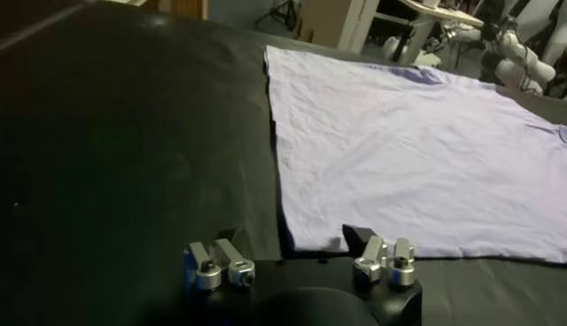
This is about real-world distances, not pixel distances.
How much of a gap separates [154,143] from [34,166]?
0.093 metres

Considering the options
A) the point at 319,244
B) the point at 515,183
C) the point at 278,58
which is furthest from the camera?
the point at 278,58

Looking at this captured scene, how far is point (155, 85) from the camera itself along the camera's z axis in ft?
1.171

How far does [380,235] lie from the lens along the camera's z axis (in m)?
0.262

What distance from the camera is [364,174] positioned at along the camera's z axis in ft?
1.041

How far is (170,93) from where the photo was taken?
0.351 metres

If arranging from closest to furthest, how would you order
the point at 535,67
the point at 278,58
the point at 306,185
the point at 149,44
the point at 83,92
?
the point at 306,185 → the point at 83,92 → the point at 149,44 → the point at 278,58 → the point at 535,67

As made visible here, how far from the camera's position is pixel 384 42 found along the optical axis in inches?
141.75

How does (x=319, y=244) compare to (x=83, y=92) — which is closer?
(x=319, y=244)

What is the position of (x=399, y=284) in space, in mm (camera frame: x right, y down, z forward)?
(60, 63, 149)

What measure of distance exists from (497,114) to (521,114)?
7.3 centimetres

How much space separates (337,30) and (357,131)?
1.000m

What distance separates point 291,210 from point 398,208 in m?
0.112

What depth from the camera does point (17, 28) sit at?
383 millimetres

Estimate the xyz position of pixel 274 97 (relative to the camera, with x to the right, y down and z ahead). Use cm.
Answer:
(-1.3, -8.9, 39.6)

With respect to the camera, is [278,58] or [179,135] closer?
[179,135]

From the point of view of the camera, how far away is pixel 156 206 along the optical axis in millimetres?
230

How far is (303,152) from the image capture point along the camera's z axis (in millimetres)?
324

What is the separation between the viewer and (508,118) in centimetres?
53.5

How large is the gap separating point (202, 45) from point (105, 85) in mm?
184

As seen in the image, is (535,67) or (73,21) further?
(535,67)

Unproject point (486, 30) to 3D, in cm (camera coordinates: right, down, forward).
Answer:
(107.3, -70.1, 152.0)

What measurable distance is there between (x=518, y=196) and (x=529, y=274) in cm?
12.0
